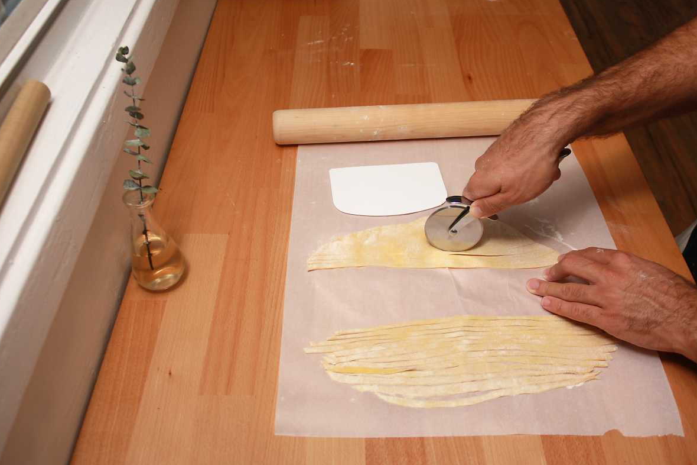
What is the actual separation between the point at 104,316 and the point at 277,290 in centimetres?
26

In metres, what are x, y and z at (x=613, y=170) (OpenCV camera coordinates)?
(0.50, -0.12, 0.97)

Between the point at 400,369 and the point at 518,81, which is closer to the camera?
the point at 400,369

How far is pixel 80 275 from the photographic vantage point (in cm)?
70

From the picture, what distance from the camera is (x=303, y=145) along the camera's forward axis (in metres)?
1.00

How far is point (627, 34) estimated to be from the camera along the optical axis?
2483mm

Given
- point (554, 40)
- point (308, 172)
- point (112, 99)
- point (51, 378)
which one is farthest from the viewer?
point (554, 40)

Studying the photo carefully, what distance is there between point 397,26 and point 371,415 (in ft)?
3.07

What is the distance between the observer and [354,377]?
2.35 ft

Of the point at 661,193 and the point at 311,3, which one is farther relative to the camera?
the point at 661,193

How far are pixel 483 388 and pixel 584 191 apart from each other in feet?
1.46

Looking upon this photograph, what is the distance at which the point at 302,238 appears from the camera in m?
0.86

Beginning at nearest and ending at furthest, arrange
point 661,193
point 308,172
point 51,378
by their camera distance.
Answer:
point 51,378, point 308,172, point 661,193

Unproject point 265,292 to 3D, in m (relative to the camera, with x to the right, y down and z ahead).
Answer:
(-0.13, 0.09, 0.79)

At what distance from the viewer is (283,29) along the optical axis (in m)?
1.22

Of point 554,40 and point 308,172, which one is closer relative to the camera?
point 308,172

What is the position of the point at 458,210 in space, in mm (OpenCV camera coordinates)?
(189, -38, 881)

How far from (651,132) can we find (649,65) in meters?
1.41

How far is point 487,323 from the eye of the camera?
0.77 meters

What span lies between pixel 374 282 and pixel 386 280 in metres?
0.02

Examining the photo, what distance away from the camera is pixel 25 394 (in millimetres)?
586

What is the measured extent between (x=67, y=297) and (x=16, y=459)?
196mm

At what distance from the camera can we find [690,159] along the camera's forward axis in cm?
203
